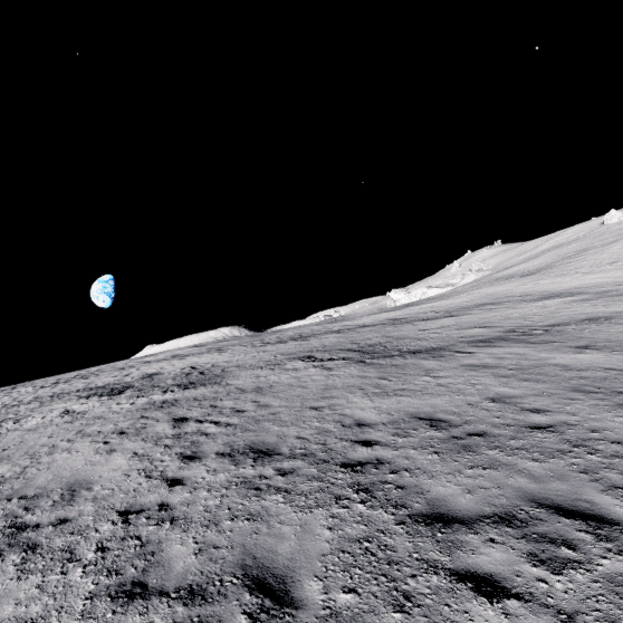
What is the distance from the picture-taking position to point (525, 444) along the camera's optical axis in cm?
705

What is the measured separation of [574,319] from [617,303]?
18.7 ft

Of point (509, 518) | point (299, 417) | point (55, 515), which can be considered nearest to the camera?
point (509, 518)

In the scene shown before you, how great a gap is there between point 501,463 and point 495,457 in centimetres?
26

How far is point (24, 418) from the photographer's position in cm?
1962

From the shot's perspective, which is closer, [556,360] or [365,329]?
[556,360]

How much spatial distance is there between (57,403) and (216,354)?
14197 millimetres

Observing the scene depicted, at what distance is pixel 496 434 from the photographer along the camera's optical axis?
25.1 feet

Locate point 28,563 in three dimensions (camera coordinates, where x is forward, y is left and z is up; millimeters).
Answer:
(5538, 4308, -3826)

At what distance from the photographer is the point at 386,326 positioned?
31.8m

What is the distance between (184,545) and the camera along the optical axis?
5.37 meters

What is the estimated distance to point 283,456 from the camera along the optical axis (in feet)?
26.3

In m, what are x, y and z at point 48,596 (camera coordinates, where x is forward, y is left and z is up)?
(4.76, 3.42, -3.71)

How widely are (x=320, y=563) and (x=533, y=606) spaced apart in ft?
7.51

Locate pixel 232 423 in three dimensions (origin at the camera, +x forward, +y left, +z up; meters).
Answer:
(10.86, 2.37, -3.37)

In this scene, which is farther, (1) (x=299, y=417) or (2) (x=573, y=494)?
(1) (x=299, y=417)

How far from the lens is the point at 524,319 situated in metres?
22.9

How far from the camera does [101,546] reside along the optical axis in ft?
18.6

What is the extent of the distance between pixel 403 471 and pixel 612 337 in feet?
45.8

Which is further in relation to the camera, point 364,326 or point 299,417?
point 364,326

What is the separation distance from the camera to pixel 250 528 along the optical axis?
5.55 m

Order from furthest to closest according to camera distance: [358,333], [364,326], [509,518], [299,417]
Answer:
1. [364,326]
2. [358,333]
3. [299,417]
4. [509,518]

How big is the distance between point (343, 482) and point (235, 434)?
4249mm
